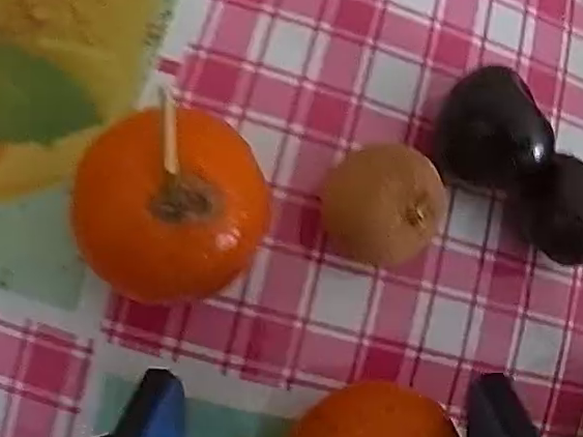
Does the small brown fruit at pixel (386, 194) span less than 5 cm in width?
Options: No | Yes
Yes
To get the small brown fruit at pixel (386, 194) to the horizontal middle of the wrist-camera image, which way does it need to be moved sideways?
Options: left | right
left
